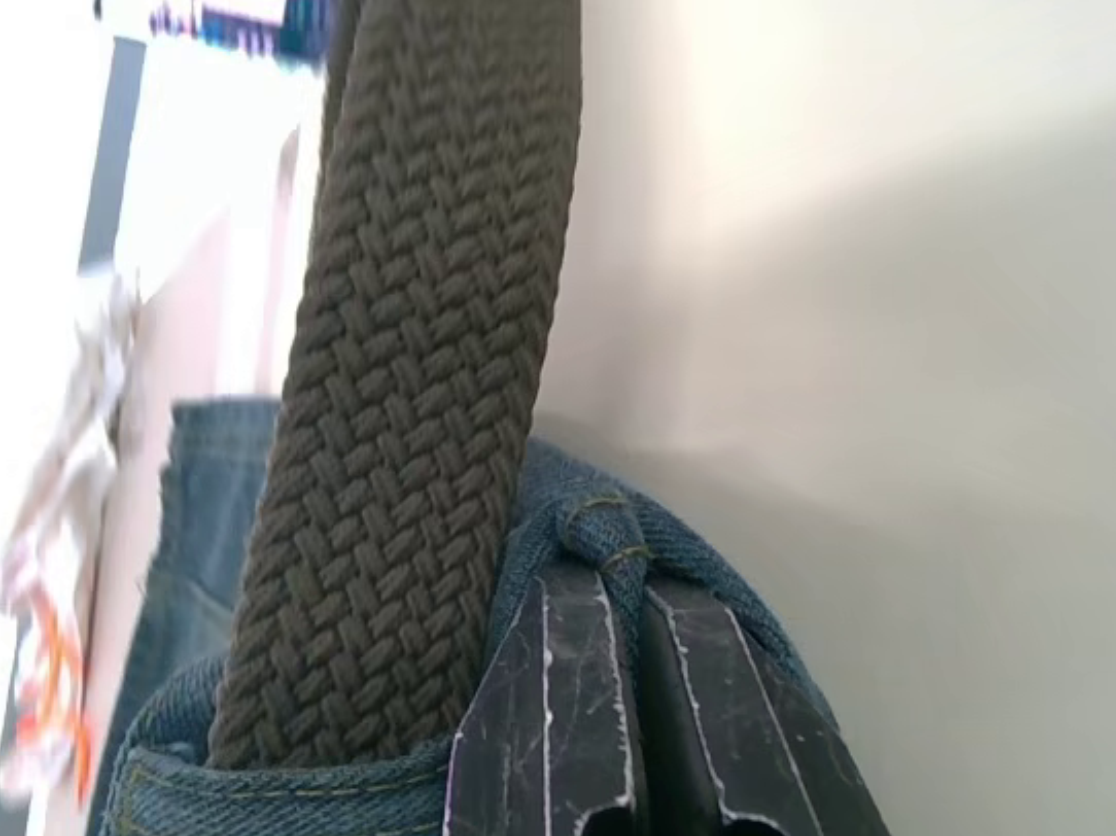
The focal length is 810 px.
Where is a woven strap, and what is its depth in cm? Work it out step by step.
Position in the image: (451, 91)
Endpoints: (291, 364), (532, 407)
Apparent size = √((532 - 291)² + (407 - 364)²) = 245 px
Real size ≈ 2.9 cm
Distance from the camera = focal length × real size / apparent size = 810 × 2.9 / 245 = 9.6 cm
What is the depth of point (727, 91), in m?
0.126
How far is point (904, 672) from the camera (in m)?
0.089
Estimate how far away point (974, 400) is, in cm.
8.9
